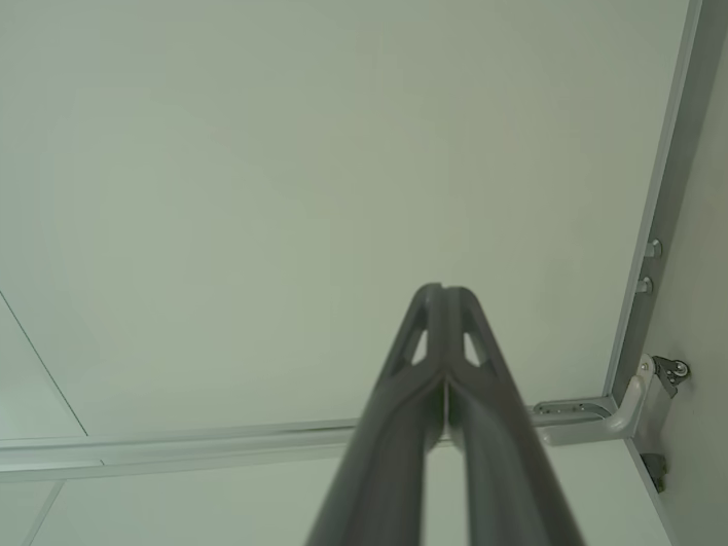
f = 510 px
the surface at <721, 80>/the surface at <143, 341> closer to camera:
The surface at <721, 80>.
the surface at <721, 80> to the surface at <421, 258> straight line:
22.1 inches.
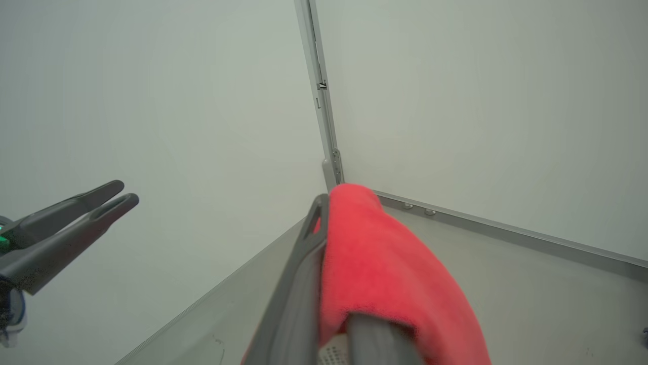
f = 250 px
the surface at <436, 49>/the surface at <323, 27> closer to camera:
The surface at <436, 49>.
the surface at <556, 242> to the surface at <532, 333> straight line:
10.5 inches.
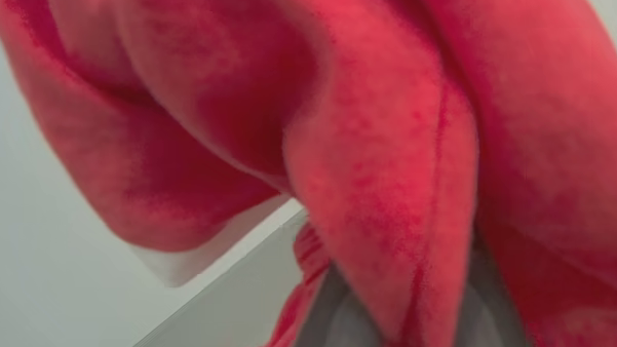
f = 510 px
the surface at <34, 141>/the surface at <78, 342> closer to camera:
The surface at <34, 141>.
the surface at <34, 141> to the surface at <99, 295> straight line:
8.9 inches.
